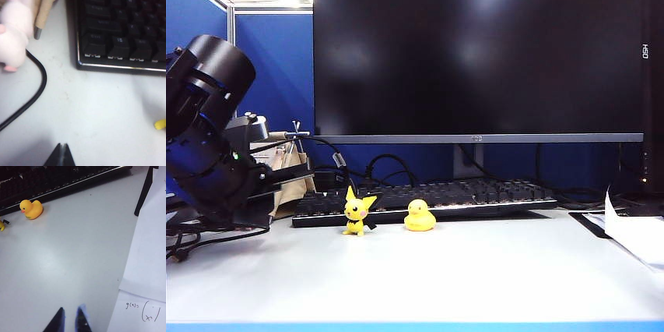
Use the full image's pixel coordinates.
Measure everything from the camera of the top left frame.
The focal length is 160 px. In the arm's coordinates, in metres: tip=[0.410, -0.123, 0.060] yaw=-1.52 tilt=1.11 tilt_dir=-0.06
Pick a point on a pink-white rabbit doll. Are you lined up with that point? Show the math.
Pink-white rabbit doll: pixel (6, 38)
Where the gripper would land if it went straight down: (56, 154)
Error right in the picture ≈ -0.049 m
Error up in the picture ≈ 0.072 m
Picture right, in the arm's axes = (cos(yaw), sin(yaw)) = (cos(-1.52), sin(-1.52)) = (0.051, -0.999)
Picture up, in the arm's axes = (-sin(yaw), cos(yaw)) = (0.999, 0.051)
Move = error right * picture right + error up * picture up = -0.049 * (0.051, -0.999) + 0.072 * (0.999, 0.051) = (0.069, 0.053) m
New position = tip + move = (0.410, -0.123) + (0.069, 0.053) = (0.479, -0.070) m
Distance to move = sqrt(0.069^2 + 0.053^2) = 0.087 m
Lined up (within 0.02 m)? 0.087 >= 0.02, so no
